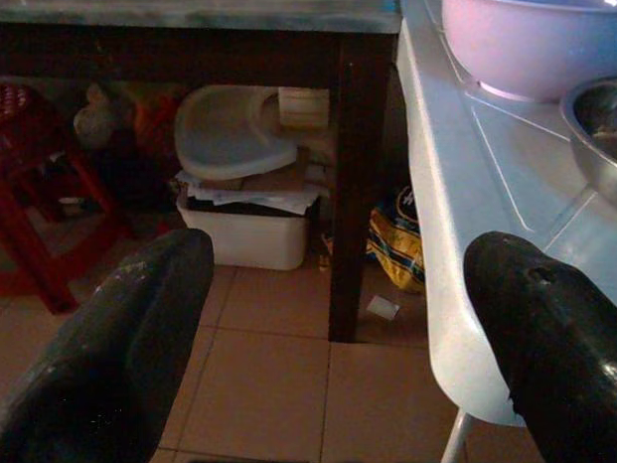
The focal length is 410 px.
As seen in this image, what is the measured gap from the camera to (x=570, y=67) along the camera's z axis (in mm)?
221

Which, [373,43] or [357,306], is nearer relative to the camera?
[373,43]

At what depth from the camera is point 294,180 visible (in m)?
0.924

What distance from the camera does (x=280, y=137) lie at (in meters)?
0.991

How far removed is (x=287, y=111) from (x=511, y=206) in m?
0.872

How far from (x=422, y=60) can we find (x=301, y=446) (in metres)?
0.711

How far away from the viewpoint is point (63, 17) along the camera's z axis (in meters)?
0.457

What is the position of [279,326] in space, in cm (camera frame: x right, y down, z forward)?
(-6.6, 21.7, 93.8)

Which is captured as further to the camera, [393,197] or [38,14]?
[393,197]

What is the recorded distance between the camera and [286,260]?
1014 mm

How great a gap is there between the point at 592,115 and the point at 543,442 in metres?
0.212

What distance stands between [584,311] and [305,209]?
32.92 inches

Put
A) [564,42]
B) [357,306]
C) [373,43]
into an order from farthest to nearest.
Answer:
[357,306]
[373,43]
[564,42]

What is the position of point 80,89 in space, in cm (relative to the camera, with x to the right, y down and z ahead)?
(-60.6, -37.8, 108.5)

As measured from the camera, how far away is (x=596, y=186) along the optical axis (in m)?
0.181

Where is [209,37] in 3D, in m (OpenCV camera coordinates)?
(-0.114, -0.224, 0.466)

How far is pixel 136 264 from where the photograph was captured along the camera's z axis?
7.4 centimetres

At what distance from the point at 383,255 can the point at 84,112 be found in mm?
858

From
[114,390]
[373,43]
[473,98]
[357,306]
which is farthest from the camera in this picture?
[357,306]

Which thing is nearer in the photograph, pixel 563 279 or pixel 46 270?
pixel 563 279

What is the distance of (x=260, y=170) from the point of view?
3.034ft

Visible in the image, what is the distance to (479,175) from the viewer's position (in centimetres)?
20.7

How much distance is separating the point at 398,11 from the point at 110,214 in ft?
2.836
